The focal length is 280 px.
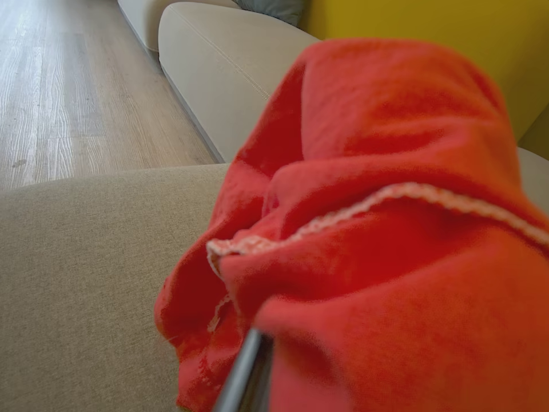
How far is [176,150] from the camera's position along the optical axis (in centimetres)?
93.4

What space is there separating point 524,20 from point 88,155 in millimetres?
1162

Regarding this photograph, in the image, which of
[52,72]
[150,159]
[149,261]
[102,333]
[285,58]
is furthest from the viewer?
[52,72]

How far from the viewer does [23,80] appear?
1.102 m

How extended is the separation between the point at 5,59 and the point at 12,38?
291mm

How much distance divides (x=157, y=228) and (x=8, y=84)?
1.262m

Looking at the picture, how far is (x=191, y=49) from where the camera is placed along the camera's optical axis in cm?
88.7

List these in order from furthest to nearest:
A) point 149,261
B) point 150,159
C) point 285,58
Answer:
point 150,159 > point 285,58 > point 149,261

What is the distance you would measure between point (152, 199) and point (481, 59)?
81.1 centimetres

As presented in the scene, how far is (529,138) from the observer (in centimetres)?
83.2

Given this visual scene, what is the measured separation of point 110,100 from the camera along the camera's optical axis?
1096 mm

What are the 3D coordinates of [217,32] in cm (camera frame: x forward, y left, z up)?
(81.9, 16.2, 49.3)

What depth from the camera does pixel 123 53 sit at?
1461 millimetres

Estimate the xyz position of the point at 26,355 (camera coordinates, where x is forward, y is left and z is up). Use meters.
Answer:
(0.164, 0.136, -0.082)

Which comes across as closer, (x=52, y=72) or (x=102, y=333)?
(x=102, y=333)

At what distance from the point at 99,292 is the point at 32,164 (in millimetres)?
799

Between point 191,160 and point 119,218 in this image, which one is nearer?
point 119,218

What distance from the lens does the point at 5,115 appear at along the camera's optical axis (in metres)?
0.925

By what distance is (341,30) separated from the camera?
100.1cm

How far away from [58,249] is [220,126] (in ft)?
1.978

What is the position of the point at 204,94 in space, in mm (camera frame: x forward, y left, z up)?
(830, 197, 316)

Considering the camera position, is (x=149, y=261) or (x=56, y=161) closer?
(x=149, y=261)

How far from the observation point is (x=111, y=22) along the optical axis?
181.9 cm
